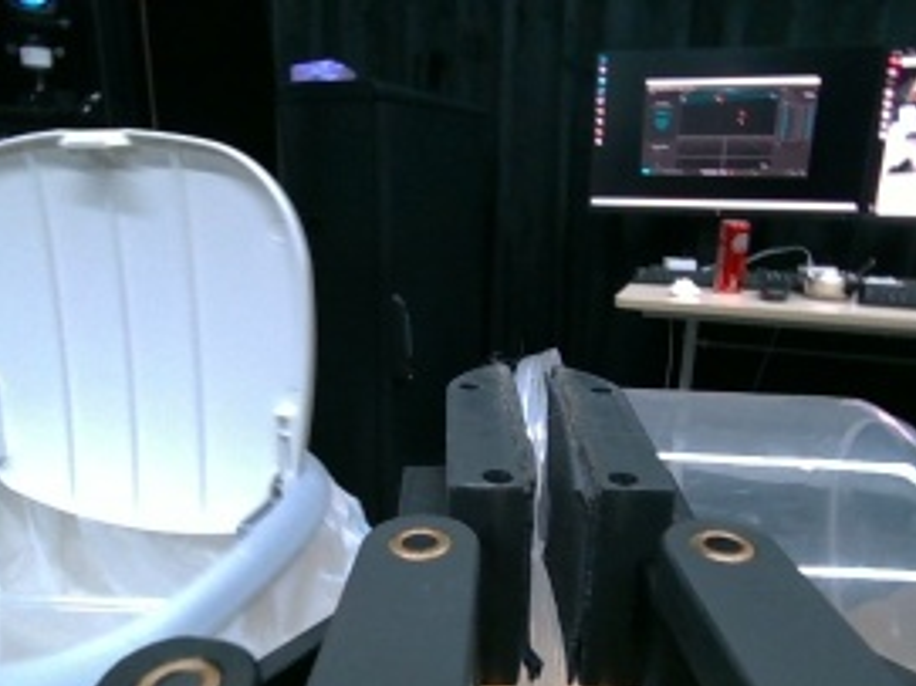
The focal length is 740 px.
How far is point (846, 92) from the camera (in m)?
1.556
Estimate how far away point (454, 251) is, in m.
1.909
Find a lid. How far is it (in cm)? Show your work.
Position in the image: (123, 261)
Edges: (125, 133), (125, 525)
Size in the image = 525 - 133 = 392 px
Physical size ~ 15.6 cm
Distance from the camera = focal length * physical size / size in the image = 740 * 15.6 / 392 = 29.4 cm
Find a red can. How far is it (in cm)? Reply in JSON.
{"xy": [731, 261], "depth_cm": 148.3}
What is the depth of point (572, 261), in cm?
210.3
